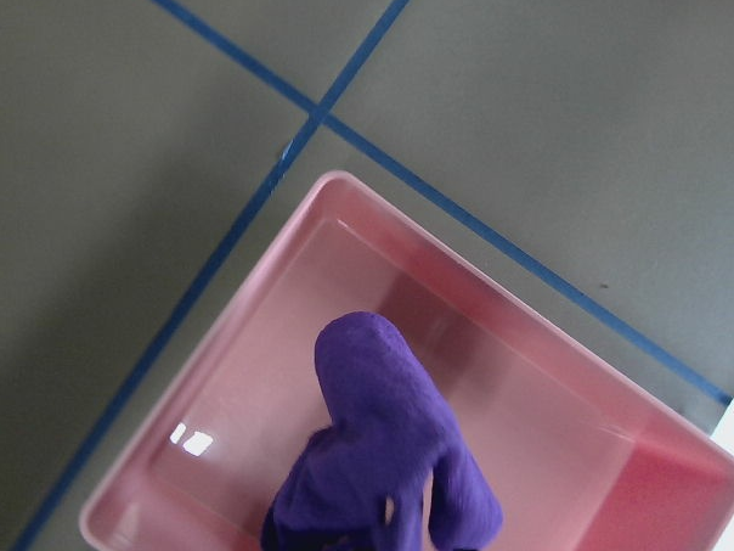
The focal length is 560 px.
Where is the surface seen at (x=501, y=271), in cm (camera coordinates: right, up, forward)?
(10.4, 0.3, 43.7)

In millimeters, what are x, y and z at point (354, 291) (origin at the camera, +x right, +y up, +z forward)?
(-9, -12, 418)

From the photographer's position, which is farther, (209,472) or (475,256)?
(475,256)

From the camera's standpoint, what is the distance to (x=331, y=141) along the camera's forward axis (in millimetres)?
423

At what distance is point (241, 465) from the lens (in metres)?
0.404

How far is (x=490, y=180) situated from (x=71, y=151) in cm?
31.0

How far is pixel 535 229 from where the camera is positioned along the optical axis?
1.448 feet

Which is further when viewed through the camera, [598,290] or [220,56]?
[598,290]

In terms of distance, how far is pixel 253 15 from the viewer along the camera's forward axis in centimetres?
41.9

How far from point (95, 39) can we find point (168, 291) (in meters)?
0.189

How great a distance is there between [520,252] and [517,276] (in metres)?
0.019

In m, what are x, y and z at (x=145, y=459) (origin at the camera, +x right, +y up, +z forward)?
(-0.151, -0.125, 0.381)

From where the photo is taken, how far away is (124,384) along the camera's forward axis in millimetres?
400

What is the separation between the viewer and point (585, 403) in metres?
0.437

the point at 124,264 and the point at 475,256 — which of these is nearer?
the point at 124,264

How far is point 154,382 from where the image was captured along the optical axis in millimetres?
402

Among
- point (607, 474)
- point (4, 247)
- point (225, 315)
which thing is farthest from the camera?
point (607, 474)

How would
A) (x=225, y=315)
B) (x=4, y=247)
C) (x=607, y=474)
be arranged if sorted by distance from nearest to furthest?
(x=225, y=315) → (x=4, y=247) → (x=607, y=474)

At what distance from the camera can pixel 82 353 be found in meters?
0.397

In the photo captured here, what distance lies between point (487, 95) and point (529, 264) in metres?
0.136

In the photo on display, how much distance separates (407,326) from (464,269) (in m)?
0.097

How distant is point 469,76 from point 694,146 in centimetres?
19.7

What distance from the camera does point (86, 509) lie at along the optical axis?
31.3cm
